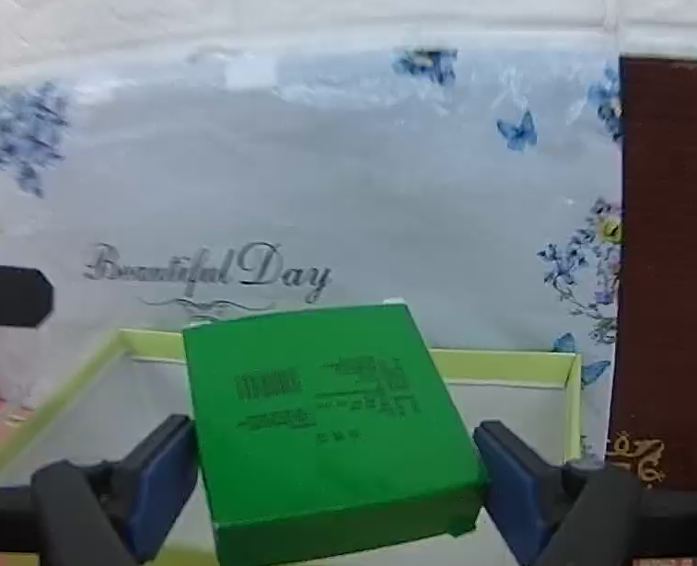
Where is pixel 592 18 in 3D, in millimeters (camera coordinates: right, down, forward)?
(120, -128, 303)

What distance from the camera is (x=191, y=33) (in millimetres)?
372

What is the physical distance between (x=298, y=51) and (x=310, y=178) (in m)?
0.067

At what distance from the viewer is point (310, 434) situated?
12.8 centimetres

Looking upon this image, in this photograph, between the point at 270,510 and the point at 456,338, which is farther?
the point at 456,338

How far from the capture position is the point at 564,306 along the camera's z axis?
1.112 ft

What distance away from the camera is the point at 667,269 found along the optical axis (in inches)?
12.45

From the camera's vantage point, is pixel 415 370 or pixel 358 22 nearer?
pixel 415 370

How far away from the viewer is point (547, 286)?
338 mm

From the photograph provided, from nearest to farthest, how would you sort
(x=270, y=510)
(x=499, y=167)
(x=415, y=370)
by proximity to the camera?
(x=270, y=510)
(x=415, y=370)
(x=499, y=167)

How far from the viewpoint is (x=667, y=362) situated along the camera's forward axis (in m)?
0.334

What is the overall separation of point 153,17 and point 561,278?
10.83 inches

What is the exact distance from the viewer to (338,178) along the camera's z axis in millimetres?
353

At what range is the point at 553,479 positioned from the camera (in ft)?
0.337

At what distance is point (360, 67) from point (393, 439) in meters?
0.243

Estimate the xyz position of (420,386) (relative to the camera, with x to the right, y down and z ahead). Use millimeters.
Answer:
(15, 21, 138)

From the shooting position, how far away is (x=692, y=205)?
30.0cm

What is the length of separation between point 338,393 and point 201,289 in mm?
287

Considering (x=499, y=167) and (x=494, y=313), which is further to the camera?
(x=494, y=313)

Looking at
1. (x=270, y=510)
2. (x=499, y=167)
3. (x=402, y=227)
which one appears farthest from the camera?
(x=402, y=227)

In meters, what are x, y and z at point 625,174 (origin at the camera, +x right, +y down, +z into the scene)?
(0.133, -0.051, 0.306)

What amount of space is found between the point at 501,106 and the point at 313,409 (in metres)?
0.223

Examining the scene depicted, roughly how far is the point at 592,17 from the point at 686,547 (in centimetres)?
28.6
